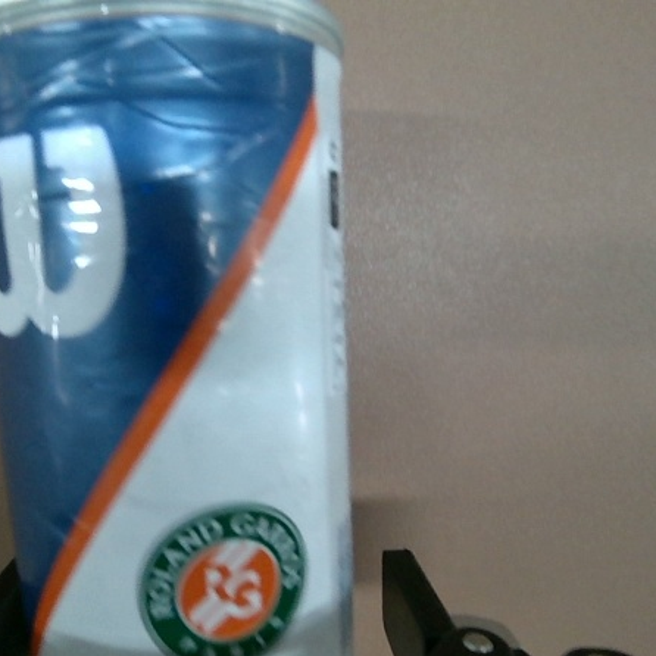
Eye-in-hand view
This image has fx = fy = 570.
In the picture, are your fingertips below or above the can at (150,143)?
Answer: below
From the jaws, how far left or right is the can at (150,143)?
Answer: left: 0.5 centimeters
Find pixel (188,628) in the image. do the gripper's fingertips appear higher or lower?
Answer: higher
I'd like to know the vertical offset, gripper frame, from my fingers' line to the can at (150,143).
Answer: up: 10.0 centimeters
